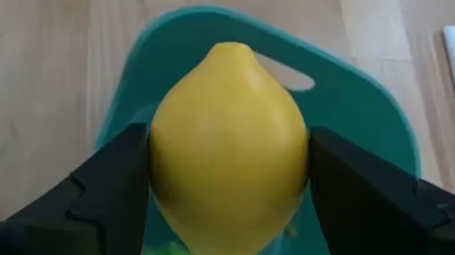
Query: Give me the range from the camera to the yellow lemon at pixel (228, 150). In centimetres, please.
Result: About 9.2 centimetres
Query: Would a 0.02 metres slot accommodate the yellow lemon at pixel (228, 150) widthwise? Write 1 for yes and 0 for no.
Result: 0
